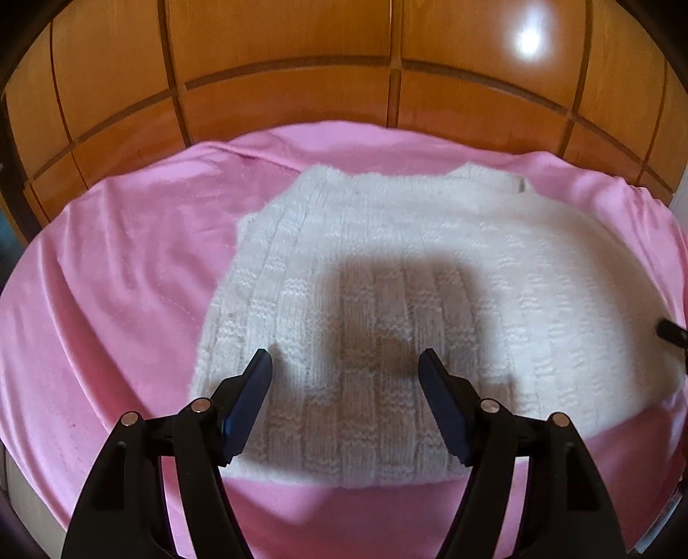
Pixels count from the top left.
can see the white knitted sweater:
Yep.
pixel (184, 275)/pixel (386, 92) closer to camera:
Pixel (184, 275).
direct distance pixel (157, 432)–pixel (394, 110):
486 mm.
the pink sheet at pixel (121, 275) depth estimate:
196 mm.
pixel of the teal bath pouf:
No teal bath pouf visible.
